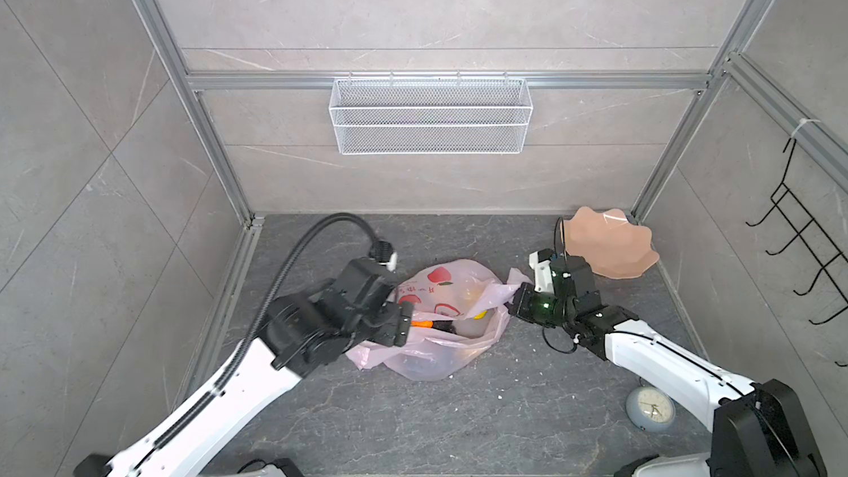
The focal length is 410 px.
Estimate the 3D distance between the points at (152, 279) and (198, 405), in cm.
58.0
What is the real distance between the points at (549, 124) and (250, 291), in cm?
87.0
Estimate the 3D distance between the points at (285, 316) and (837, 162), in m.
0.859
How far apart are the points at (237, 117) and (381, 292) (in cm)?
76.1
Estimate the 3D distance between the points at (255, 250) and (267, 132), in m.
0.329
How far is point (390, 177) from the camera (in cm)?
116.8
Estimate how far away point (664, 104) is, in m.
1.002
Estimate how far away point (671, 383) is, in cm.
51.7
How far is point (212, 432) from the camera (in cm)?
40.0
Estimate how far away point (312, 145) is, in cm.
107.1
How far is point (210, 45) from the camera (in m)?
0.886
